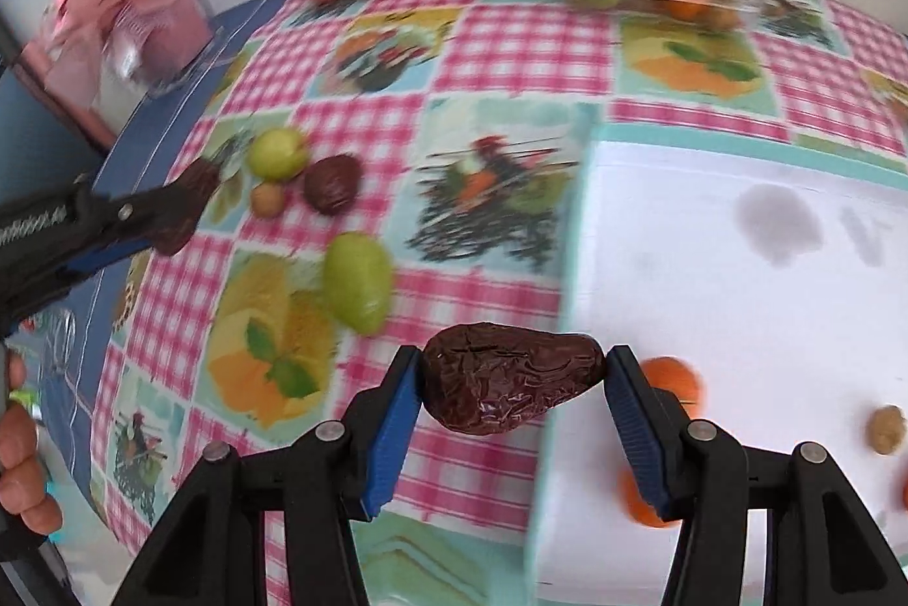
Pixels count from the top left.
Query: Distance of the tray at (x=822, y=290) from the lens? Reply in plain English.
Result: About 172mm.
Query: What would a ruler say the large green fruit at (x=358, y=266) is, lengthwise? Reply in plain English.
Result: around 50mm
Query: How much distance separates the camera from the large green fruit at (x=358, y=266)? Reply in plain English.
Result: It's roughly 185mm from the lens.
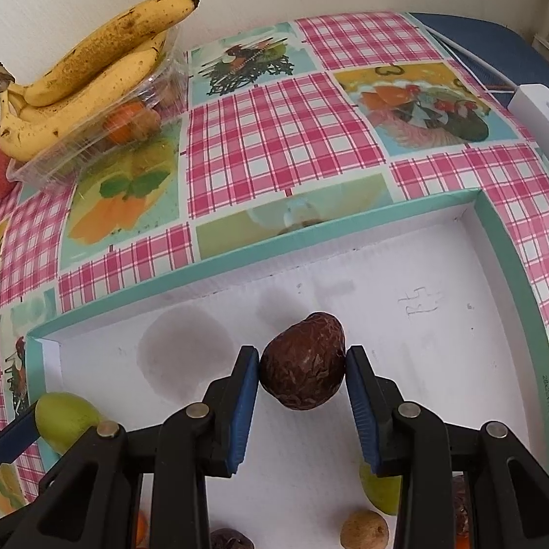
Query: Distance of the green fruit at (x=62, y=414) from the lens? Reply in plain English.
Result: About 116mm.
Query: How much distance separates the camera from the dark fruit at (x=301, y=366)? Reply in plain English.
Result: It's roughly 111mm from the lens.
